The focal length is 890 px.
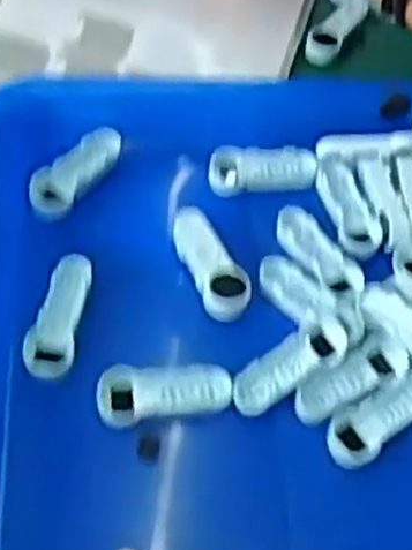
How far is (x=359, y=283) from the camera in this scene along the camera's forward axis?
1.267ft

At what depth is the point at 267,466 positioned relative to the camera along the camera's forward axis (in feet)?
1.13

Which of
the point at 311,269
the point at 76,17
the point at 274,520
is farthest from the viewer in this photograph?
the point at 76,17

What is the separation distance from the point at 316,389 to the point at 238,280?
0.06 meters

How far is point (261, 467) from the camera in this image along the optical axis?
0.34 meters

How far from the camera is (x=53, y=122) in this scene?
0.40 m

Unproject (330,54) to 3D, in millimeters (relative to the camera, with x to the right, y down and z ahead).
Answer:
(67, -119, 471)

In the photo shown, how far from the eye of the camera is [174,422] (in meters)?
0.35

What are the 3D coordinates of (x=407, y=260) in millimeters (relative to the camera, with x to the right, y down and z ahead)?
(91, -7, 398)

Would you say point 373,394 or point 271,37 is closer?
point 373,394

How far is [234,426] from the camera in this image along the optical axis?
0.35 metres

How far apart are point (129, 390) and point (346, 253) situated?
4.41 inches

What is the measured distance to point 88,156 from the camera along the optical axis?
1.312ft

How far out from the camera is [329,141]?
41.6cm

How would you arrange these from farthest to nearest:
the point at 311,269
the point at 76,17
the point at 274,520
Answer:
the point at 76,17 > the point at 311,269 > the point at 274,520

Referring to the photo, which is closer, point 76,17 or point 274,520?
point 274,520

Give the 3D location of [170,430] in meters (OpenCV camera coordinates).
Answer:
(-0.013, 0.058, 0.346)

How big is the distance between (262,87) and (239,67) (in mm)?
81

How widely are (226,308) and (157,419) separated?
0.05 m

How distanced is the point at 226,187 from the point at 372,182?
0.07 meters

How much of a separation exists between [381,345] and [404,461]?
0.05 meters

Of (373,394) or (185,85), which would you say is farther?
(185,85)

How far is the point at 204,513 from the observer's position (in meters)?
0.33
